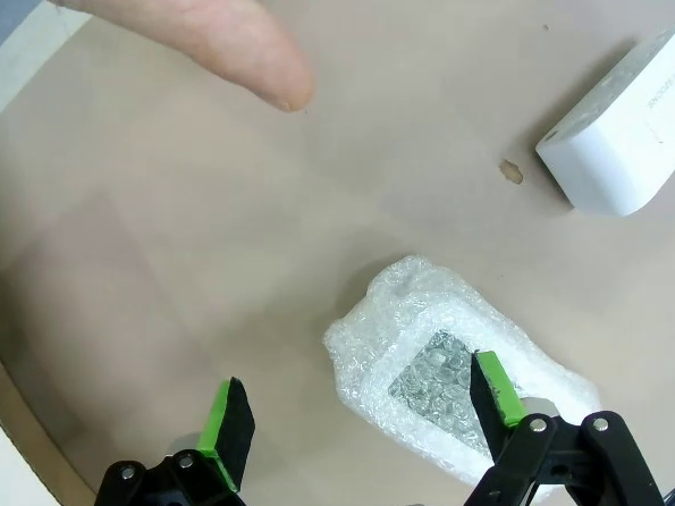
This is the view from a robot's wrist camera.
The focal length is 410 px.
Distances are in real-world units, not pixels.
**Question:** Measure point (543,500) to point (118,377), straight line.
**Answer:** Straight line: 13.0 inches.

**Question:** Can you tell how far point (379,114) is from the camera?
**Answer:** Point (379,114) sits about 8.5 inches away.

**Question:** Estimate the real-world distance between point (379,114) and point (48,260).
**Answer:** I get 9.4 inches.

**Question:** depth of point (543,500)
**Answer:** Depth: 9.8 inches.

